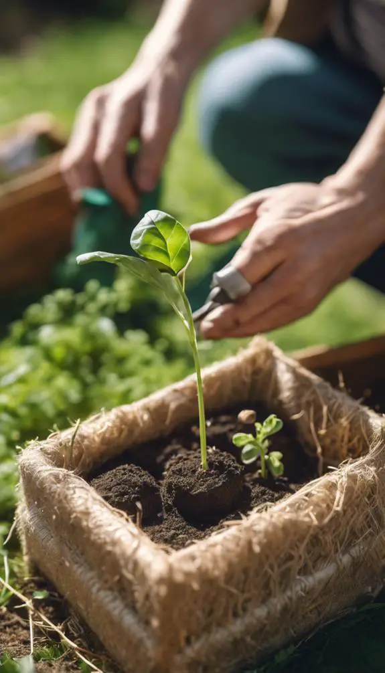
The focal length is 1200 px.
The distance from the camera to the green seedling located at (x=163, y=277) is 29 inches.
As the crow flies, the green seedling located at (x=163, y=277) to point (x=292, y=208) is 5 inches.
Point (x=222, y=2) is at a depth of 42 inches.
In the real scene, point (x=222, y=2) and point (x=311, y=466) are separated by 18 inches, point to point.
In this image, the depth of point (x=319, y=558) is roughly 28 inches.
The distance between the lens and point (x=292, y=208) is 32 inches.
